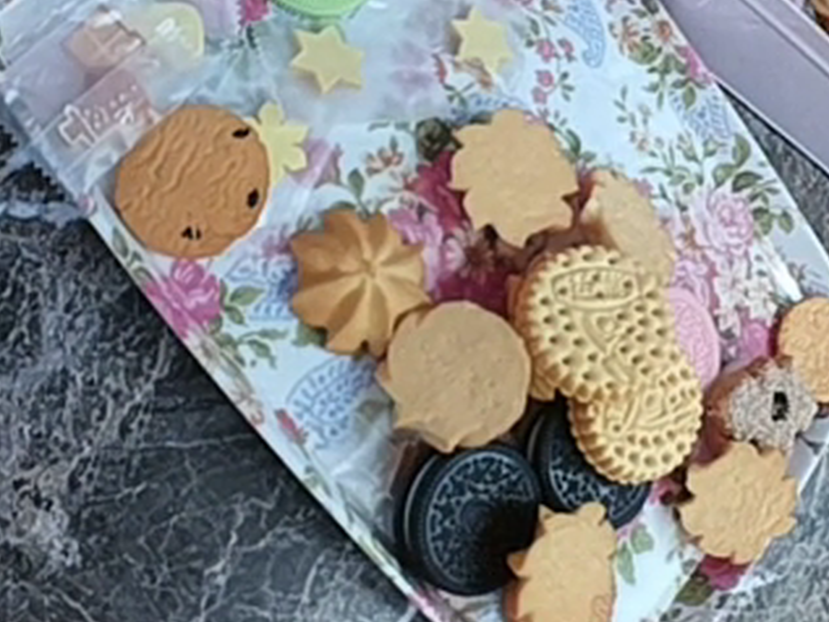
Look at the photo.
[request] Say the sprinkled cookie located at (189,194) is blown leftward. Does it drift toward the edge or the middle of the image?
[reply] the edge
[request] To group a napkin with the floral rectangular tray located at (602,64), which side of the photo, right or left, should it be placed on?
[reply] right
